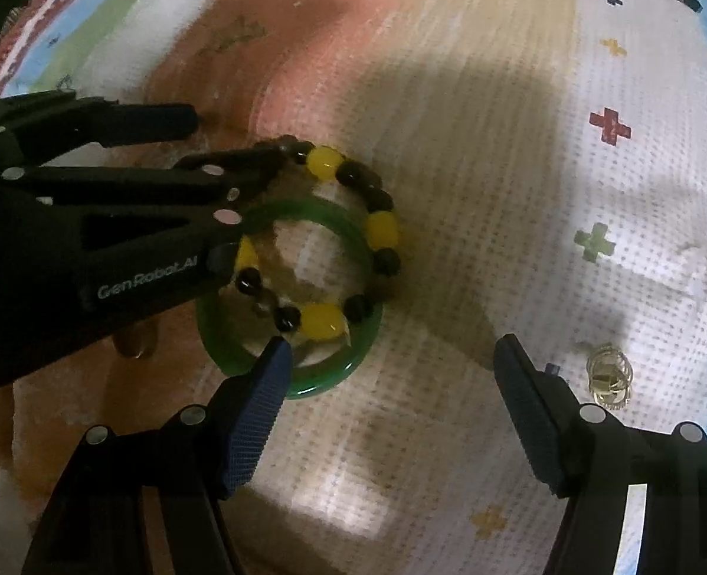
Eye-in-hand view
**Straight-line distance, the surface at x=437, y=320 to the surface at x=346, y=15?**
149 mm

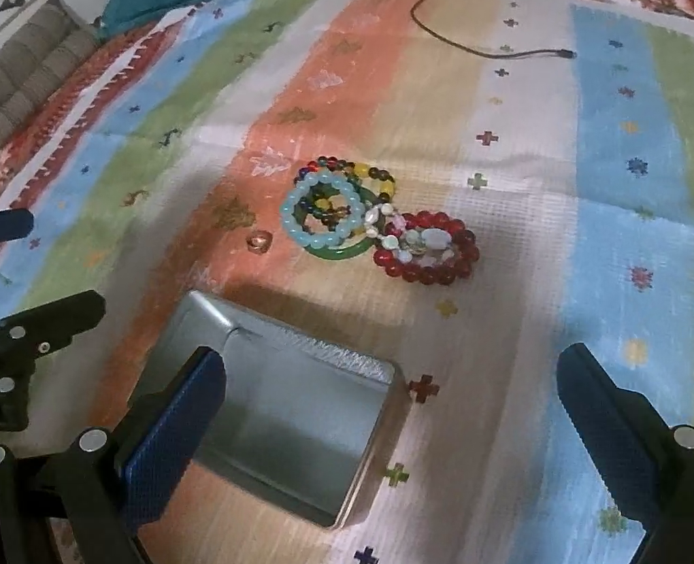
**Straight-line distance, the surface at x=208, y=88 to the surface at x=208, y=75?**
38 mm

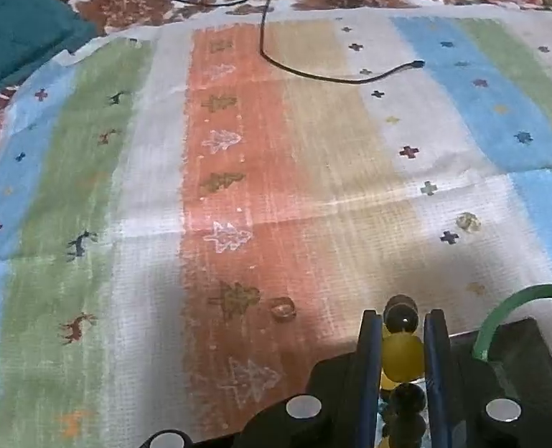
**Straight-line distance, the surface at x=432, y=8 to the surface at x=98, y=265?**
659 mm

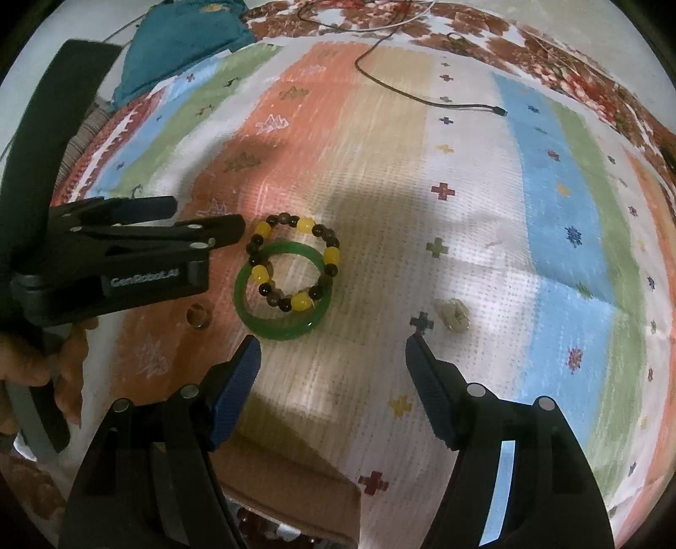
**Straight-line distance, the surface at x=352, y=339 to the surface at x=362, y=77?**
323 mm

